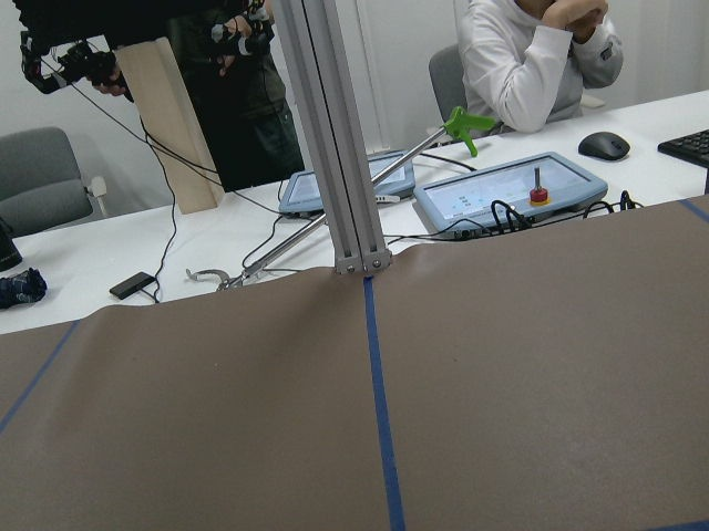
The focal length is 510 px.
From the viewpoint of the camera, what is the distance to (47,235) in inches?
44.10

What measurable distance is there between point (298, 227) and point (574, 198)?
0.461m

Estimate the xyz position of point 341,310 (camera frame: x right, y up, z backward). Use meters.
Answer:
(-0.013, -0.048, -0.525)

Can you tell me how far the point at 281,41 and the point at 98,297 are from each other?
598mm

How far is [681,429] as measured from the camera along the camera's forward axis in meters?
0.344

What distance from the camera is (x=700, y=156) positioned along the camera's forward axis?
812 mm

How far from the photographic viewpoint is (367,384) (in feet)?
1.431

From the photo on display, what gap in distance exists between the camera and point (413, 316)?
491 millimetres

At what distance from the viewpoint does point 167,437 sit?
0.437 m

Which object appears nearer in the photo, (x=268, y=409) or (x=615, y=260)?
(x=268, y=409)

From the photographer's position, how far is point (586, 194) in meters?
0.780

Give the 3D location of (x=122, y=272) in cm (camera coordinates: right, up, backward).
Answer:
(-42.1, -1.7, -92.5)

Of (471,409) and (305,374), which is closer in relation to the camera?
(471,409)

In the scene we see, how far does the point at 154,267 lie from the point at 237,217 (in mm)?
183

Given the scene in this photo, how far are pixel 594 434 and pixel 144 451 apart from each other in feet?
1.163

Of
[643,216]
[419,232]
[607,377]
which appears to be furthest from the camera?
[419,232]

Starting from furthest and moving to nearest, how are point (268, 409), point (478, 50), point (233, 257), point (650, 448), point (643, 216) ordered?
point (478, 50), point (233, 257), point (643, 216), point (268, 409), point (650, 448)

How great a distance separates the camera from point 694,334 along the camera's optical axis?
0.404m

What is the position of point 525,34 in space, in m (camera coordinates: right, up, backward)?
(0.352, 0.472, -1.052)

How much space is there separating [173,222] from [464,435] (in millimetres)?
828

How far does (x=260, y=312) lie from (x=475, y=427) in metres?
0.266

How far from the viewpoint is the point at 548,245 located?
0.537 m

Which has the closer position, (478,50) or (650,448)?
(650,448)
